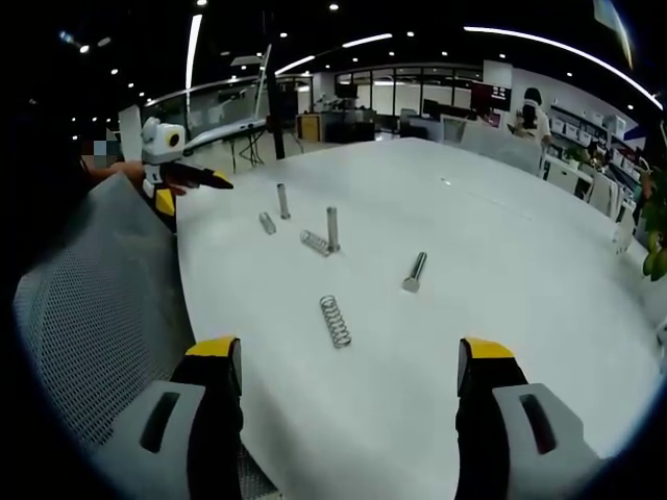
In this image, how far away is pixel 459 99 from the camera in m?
3.360

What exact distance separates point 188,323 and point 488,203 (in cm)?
58.3

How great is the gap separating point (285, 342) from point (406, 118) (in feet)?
16.665

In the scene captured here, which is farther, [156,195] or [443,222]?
[443,222]

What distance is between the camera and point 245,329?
18.6 cm

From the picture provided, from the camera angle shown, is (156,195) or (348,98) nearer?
(156,195)

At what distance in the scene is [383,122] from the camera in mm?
4704

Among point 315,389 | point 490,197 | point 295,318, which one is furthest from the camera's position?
point 490,197

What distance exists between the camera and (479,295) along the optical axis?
0.208m

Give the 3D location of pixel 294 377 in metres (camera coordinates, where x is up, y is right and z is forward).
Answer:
(-0.105, -0.038, 0.151)

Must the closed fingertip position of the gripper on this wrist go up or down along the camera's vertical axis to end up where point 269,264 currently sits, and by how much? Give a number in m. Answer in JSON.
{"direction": "up", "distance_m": 0.039}

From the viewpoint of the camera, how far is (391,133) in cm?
468.4

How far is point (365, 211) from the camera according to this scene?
0.367 m

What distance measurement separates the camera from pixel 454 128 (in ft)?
3.501

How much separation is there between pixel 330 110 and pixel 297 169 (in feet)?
15.607

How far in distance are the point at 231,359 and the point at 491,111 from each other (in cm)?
397.1

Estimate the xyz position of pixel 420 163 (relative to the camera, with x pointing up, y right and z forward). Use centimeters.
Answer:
(26.9, 25.3, 64.9)

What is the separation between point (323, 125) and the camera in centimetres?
445.7

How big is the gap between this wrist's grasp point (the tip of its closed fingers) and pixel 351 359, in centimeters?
5.0

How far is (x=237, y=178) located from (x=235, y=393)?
625mm

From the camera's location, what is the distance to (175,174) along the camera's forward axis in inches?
11.79

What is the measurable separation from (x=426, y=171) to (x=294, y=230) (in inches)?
17.38

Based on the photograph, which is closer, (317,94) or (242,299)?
(242,299)

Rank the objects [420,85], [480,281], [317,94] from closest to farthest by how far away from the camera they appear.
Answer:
[480,281]
[420,85]
[317,94]

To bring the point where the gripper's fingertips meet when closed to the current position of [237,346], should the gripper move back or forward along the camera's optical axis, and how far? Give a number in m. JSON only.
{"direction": "back", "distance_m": 0.032}

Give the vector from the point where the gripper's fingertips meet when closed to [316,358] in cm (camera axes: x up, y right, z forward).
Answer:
(-3.1, -2.5, 3.9)

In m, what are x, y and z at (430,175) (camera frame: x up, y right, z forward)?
(0.190, 0.239, 0.541)
